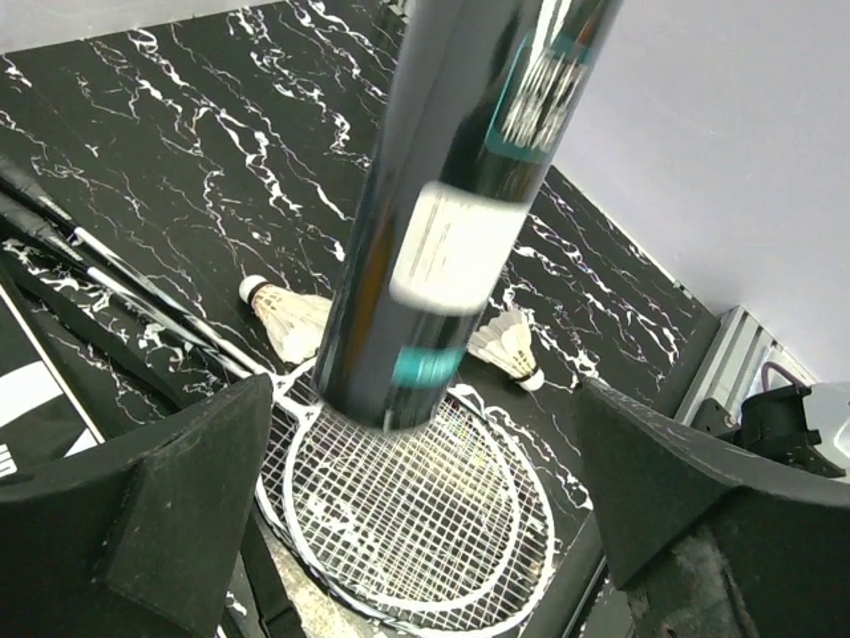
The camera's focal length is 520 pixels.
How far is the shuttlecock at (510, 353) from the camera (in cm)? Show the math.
True size ~ 5.1 cm
Endpoints: (501, 369), (529, 325)
Size in the image = sqrt((529 - 501)**2 + (369 - 325)**2) = 52 px
Depth = focal length * true size / size in the image = 520 * 5.1 / 52 = 51.0 cm
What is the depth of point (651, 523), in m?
0.098
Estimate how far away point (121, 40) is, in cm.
54.5
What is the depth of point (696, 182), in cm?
71.9
